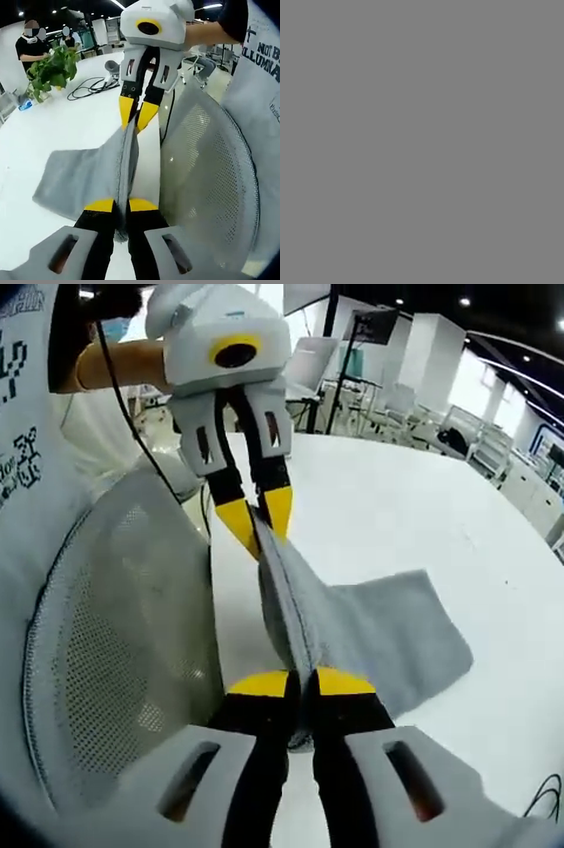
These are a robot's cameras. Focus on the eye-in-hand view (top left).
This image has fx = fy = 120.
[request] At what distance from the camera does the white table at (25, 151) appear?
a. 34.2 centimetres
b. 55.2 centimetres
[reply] a. 34.2 centimetres
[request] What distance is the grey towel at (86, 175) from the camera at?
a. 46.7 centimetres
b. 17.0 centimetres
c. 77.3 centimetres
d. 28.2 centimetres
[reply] d. 28.2 centimetres
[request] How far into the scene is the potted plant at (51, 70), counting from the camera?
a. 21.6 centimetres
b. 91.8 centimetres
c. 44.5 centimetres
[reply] c. 44.5 centimetres
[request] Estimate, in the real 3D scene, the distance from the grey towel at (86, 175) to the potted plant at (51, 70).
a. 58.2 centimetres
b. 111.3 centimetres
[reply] a. 58.2 centimetres
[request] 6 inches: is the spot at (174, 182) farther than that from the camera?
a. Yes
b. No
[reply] a. Yes
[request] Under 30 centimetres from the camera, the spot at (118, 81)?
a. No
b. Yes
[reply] a. No
